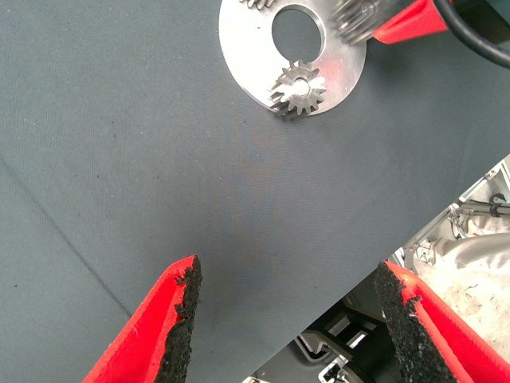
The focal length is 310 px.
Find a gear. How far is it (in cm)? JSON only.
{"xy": [298, 88], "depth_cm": 24.7}
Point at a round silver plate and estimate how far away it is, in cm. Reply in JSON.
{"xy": [256, 63], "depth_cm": 25.4}
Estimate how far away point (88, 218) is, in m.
0.226
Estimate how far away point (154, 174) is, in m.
0.240
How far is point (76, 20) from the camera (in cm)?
21.8
